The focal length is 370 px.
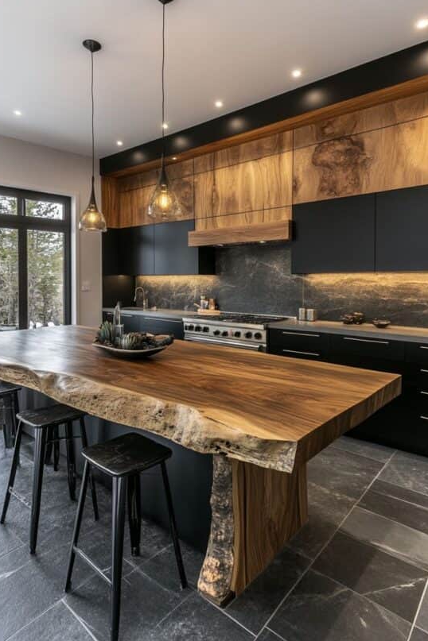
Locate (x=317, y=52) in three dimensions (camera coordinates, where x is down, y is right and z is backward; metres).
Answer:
(-2.10, 0.80, -2.77)

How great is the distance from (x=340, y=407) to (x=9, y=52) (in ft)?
11.2

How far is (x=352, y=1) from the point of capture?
223 centimetres

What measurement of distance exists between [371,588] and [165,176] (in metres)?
2.49

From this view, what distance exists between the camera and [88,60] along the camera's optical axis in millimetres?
2798

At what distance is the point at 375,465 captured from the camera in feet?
9.53

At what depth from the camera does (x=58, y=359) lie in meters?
2.14

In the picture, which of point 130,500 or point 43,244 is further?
point 43,244

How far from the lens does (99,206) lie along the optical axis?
17.5 ft

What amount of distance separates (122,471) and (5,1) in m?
2.86

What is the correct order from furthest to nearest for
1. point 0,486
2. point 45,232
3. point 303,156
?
point 45,232
point 303,156
point 0,486

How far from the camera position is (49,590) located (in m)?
1.70

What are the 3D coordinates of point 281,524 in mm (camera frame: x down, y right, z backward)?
(975, 319, -1924)

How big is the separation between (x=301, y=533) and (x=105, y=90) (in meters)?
3.80

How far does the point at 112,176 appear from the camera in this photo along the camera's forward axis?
5.36m

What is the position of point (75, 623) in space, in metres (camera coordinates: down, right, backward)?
(1.17, -0.54, -1.55)

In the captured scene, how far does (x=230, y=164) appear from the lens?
4.12 metres

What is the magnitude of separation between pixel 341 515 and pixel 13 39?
3880 mm

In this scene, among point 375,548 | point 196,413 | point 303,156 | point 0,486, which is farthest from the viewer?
point 303,156

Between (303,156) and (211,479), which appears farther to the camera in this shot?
(303,156)

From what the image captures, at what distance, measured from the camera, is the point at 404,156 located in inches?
119

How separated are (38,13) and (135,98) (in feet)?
4.27

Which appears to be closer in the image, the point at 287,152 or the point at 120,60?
the point at 120,60
